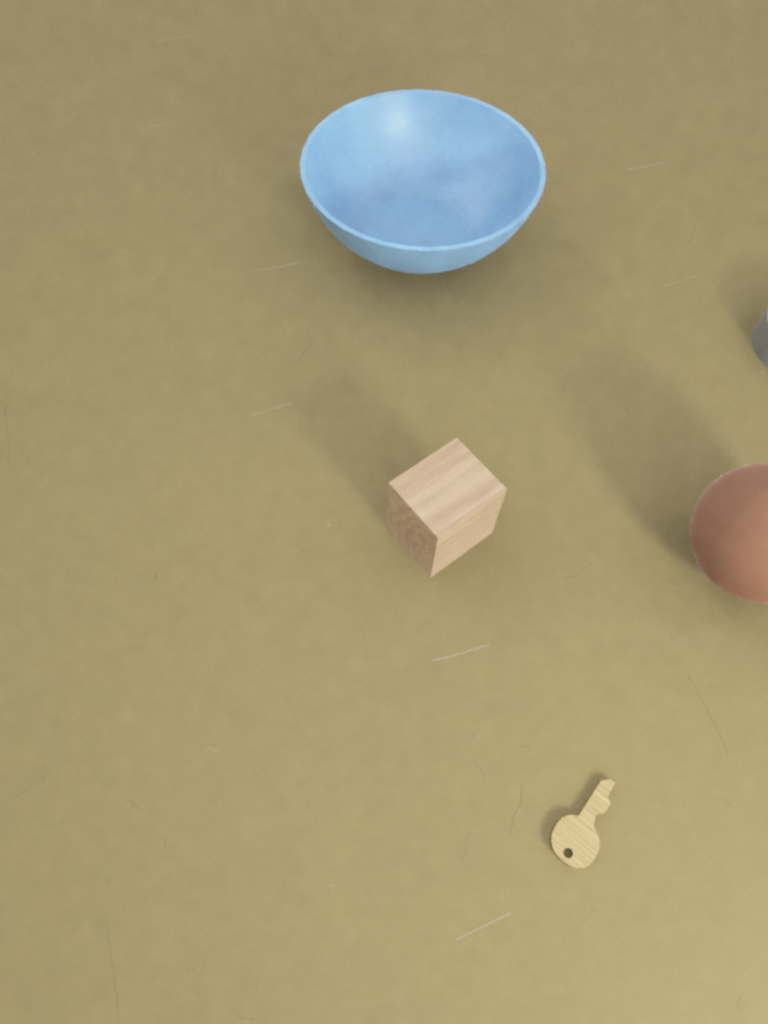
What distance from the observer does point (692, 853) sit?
11.72 inches

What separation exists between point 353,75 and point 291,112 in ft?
0.22

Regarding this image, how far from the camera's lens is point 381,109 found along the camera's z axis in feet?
1.52

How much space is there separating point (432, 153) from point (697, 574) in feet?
1.07

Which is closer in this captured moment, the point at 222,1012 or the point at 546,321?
the point at 222,1012

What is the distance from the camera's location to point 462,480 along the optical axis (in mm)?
328

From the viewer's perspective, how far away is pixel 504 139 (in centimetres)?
45.5

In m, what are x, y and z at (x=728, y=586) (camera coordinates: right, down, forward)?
(0.159, 0.034, 0.325)

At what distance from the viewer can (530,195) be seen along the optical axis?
0.43 metres

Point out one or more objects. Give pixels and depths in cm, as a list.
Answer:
- key (581,829): 29.8 cm

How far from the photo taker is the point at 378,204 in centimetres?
47.6

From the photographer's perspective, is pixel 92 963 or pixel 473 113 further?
pixel 473 113

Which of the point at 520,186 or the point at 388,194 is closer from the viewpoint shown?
the point at 520,186

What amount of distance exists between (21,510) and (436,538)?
220 millimetres

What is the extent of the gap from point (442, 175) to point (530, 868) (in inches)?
16.68

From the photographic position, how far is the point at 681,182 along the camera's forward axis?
1.636 feet

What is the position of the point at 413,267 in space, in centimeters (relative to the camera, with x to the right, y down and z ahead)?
(1.7, -14.3, 41.3)

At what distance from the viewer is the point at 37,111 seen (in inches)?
20.65
